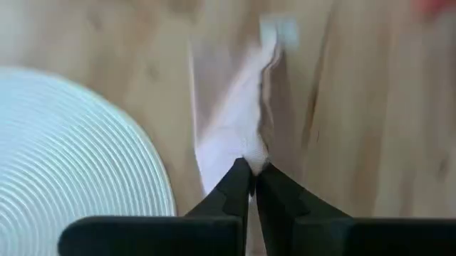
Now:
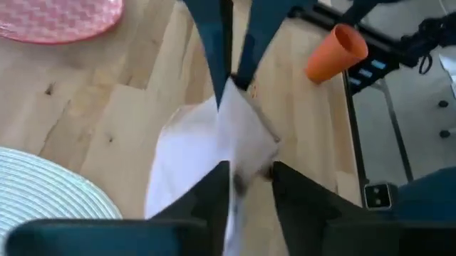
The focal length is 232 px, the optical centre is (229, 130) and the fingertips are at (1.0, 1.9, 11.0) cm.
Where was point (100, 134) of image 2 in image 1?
[144, 68]
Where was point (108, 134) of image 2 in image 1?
[152, 69]
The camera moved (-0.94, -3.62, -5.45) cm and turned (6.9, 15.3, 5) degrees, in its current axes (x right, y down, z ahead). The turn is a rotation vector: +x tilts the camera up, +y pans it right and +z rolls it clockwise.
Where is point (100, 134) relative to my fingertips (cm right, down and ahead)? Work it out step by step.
Match in image 1: (144, 68)
Lens distortion: small
With the camera's turn undone = (144, 68) rotated by (-6.9, -15.3, -5) degrees = (63, 102)
Parallax in x = 63 - 100 = -37 px
Pixels from centre = 63 - 229 = -166 px
Depth = (focal length × move right - pixels from centre × move ahead) / parallax = (232 × (-0.94) - (-166) × (-5.45)) / (-37) = (-218.08 - 904.7) / (-37) = -1122.78 / (-37) = 30.3 cm
Right of the camera ≈ -17.0 cm
Down from the camera ≈ 0.5 cm
Offset = (right, down, depth) - fingertips = (-17.0, 0.5, 30.3) - (1.0, 1.9, 11.0) = (-18.0, -1.4, 19.3) cm
Between the fingers? no
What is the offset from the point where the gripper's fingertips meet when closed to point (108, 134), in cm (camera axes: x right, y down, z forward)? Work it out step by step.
Match in image 1: (152, 69)
Lens distortion: small
With the camera's turn undone = (152, 69) rotated by (-6.9, -15.3, -5) degrees = (73, 102)
Parallax in x = 73 - 108 = -35 px
Pixels from centre = 73 - 229 = -156 px
Depth = (focal length × move right - pixels from centre × move ahead) / parallax = (232 × (-0.94) - (-156) × (-5.45)) / (-35) = (-218.08 - 850.2) / (-35) = -1068.28 / (-35) = 30.5 cm
Right of the camera ≈ -16.0 cm
Down from the camera ≈ 0.6 cm
Offset = (right, down, depth) - fingertips = (-16.0, 0.6, 30.5) - (1.0, 1.9, 11.0) = (-17.0, -1.3, 19.5) cm
Between the fingers? no
